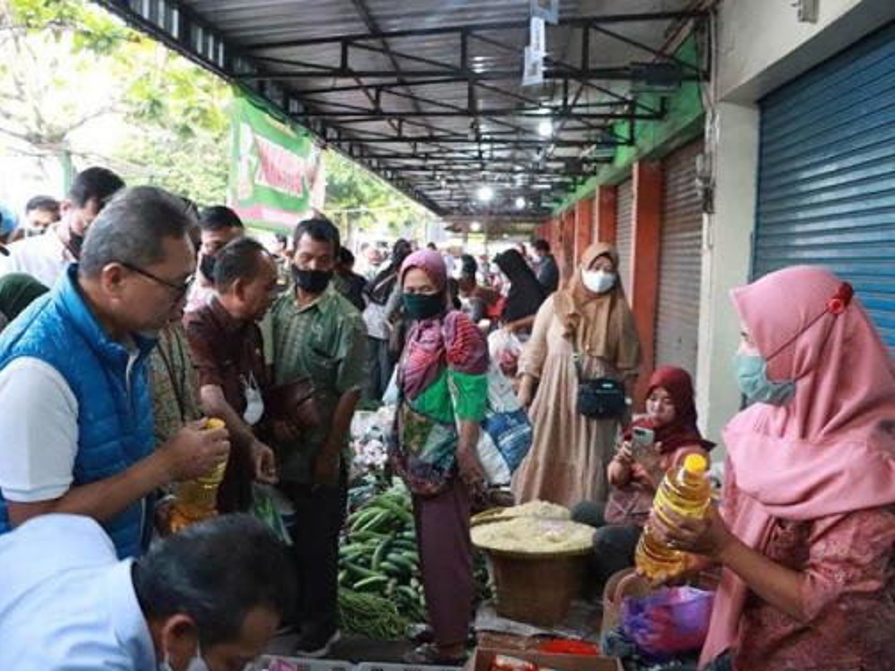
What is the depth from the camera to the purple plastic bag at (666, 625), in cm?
312.3
